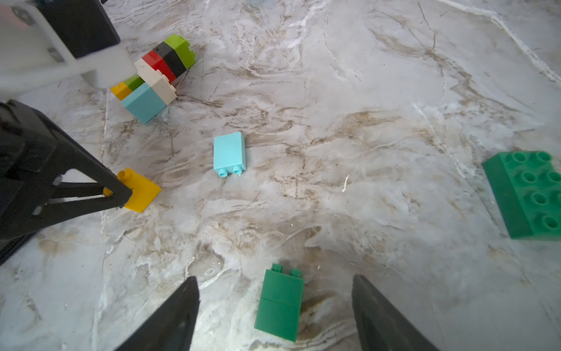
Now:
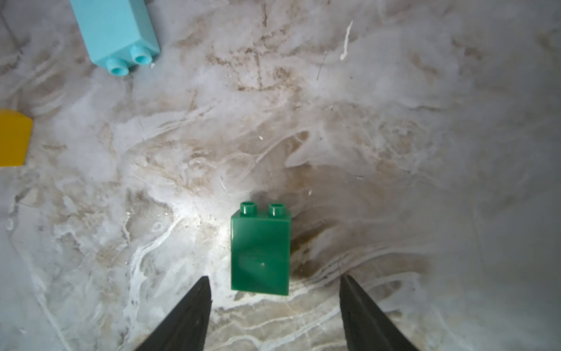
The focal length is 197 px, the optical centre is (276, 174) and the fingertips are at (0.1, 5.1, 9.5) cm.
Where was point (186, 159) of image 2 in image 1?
[243, 229]
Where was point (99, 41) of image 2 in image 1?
[220, 160]
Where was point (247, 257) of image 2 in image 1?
[271, 303]
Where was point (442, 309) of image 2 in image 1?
out of view
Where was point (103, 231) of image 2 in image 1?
[171, 267]
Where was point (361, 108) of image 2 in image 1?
[353, 219]
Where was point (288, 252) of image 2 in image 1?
[299, 309]
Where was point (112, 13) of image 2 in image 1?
[231, 151]
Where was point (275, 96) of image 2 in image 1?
[304, 203]
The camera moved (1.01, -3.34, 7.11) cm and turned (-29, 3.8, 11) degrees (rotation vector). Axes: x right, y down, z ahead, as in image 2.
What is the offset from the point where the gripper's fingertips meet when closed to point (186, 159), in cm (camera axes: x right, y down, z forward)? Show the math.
Match in image 1: (243, 229)
Lens distortion: small
With the camera's turn undone = (243, 229) rotated by (29, -3.8, -11) degrees = (231, 134)
Disparity in x = 231 - 186 = 45 px
Pixels from centre = 231 - 276 = -45 px
Depth = (focal length · move right - pixels from centre · move ahead) / disparity = (197 · 1.01 - (-45) · 7.11) / 45 = (198.97 - (-319.95)) / 45 = 518.92 / 45 = 11.5 cm
Right of the camera = (x - centre x) · depth / focal length = (186 - 276) · 11.5 / 197 = -5.3 cm
Down from the camera = (y - centre y) · depth / focal length = (159 - 174) · 11.5 / 197 = -0.9 cm
From the fingertips = (right, down, depth) - fingertips = (-5.3, -0.9, 11.5) - (0.1, 5.1, 9.5) = (-5.4, -6.0, 2.0) cm
Between the fingers? no
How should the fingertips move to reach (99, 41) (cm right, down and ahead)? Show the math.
Match in image 1: (220, 160)
Lens distortion: small
With the camera's turn undone = (220, 160) rotated by (29, -3.8, -11) degrees = (181, 61)
Disparity in x = 181 - 99 = 82 px
Pixels from centre = 181 - 276 = -95 px
Depth = (focal length · move right - pixels from centre · move ahead) / disparity = (197 · 1.01 - (-95) · 7.11) / 82 = (198.97 - (-675.45)) / 82 = 874.42 / 82 = 10.7 cm
Right of the camera ≈ -9.6 cm
Down from the camera ≈ -6.7 cm
From the fingertips = (right, down, depth) - fingertips = (-9.6, -6.7, 10.7) - (0.1, 5.1, 9.5) = (-9.7, -11.8, 1.2) cm
Between the fingers? no
